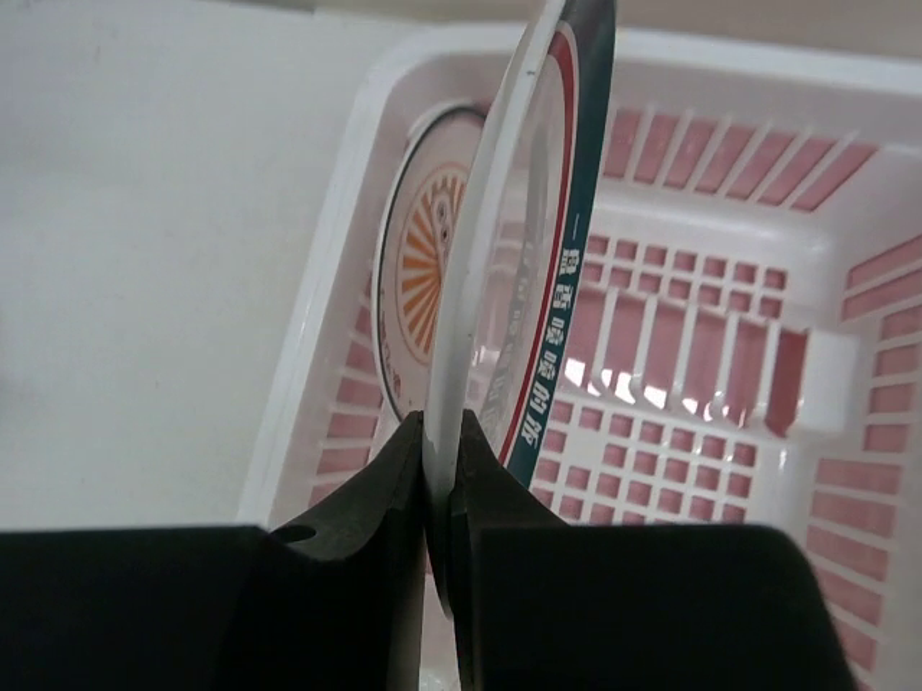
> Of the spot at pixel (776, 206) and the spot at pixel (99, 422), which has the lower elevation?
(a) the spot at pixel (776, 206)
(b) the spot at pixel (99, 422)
b
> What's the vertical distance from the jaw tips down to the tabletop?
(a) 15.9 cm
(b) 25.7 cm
b
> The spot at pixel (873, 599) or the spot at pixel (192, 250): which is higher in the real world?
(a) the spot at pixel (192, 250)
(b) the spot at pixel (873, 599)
b
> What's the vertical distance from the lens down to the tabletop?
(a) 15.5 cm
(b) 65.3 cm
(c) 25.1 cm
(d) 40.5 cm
d
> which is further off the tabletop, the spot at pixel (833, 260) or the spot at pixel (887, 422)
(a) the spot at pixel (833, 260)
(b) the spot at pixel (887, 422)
b
